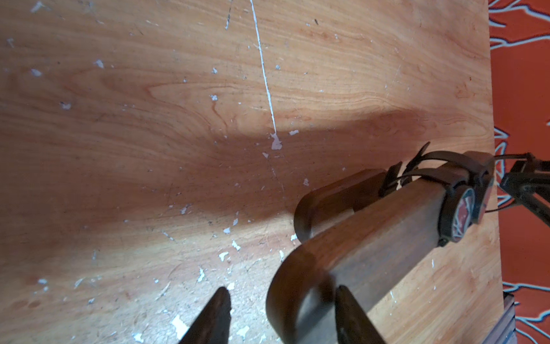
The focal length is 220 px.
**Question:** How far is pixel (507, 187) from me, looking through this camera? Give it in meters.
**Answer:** 0.205

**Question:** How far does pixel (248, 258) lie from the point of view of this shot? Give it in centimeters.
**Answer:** 16.6

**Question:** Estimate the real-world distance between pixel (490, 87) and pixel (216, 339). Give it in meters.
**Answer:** 0.655

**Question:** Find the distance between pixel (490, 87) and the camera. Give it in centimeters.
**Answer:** 45.4

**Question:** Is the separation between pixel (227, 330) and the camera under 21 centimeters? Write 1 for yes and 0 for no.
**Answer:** 1

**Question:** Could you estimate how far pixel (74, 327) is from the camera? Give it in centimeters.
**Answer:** 11.7

